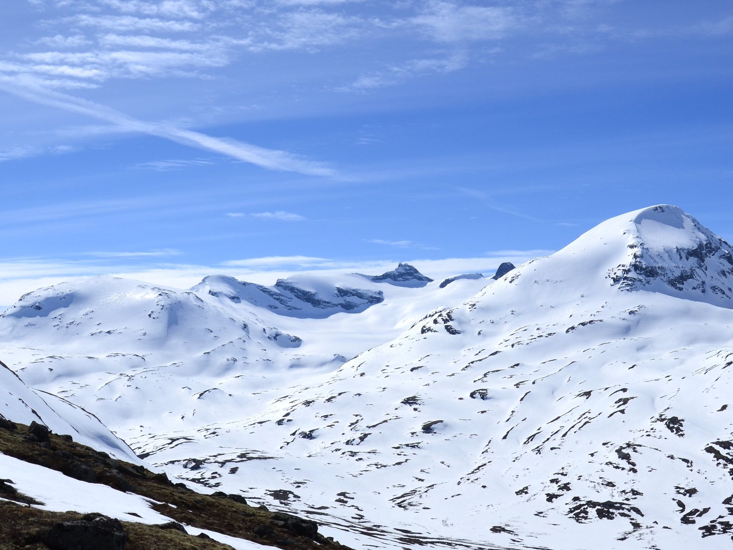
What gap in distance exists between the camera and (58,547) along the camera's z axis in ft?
121

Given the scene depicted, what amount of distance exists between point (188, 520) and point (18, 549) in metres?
22.8

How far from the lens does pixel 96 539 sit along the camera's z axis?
123 feet

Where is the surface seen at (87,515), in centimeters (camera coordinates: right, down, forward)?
(-1484, 1299, 3951)

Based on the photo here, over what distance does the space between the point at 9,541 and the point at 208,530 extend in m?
21.1

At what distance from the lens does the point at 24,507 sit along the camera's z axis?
42.4 m

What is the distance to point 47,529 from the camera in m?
38.2

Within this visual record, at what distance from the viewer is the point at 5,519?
39654 millimetres

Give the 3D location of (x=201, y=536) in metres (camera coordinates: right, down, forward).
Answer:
(-10.87, 17.50, 48.21)

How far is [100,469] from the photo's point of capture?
69.7 m

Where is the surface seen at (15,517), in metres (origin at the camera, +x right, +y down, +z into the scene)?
(-18.86, 13.22, 40.32)

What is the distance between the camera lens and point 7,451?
2439 inches

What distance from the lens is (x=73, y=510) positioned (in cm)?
4633

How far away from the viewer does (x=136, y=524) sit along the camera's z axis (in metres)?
45.5

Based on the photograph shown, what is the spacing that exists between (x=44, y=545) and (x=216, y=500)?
41.3m
